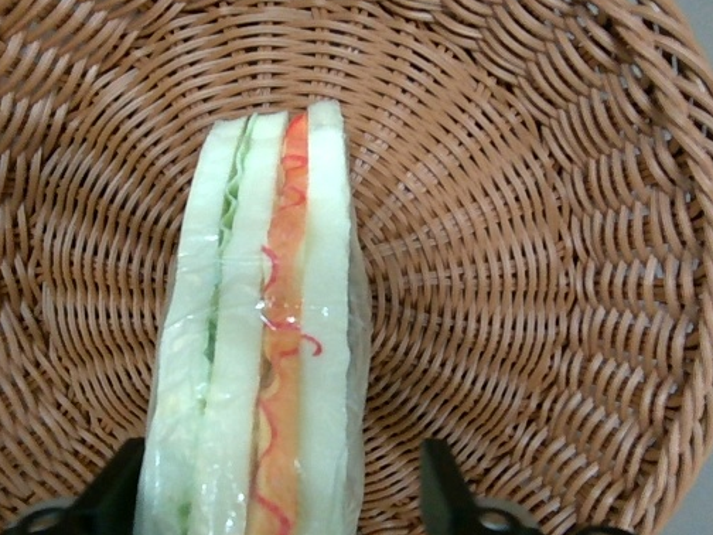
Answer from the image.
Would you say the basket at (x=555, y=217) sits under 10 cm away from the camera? No.
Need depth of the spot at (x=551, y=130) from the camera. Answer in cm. 20.3
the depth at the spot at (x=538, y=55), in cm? 18.4
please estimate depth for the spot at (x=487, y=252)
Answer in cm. 21.1
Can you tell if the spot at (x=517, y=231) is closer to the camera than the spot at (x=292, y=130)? No.
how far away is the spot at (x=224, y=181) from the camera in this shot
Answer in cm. 16.6
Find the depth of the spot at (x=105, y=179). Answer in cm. 21.0
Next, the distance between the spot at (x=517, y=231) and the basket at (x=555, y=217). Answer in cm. 1.6
